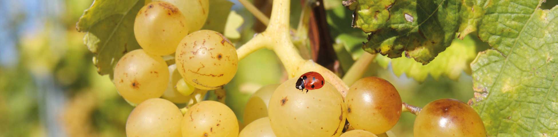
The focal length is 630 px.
**Question:** From the camera's point of view, which is nearer: the green grape near (206,59) or the grape stem near (358,68)? Reply in plain English.
**Answer:** The green grape sits closer.

**Question:** If you measured from the camera, would the surface at (154,45) or the grape leaf near (438,65) be closer? Reply in plain English.
**Answer:** It's the surface at (154,45).

**Question:** distance camera the surface at (463,70)
In mm, please. A rough figure will do. Reply in plain English.
**Answer:** Depth: 209 millimeters.

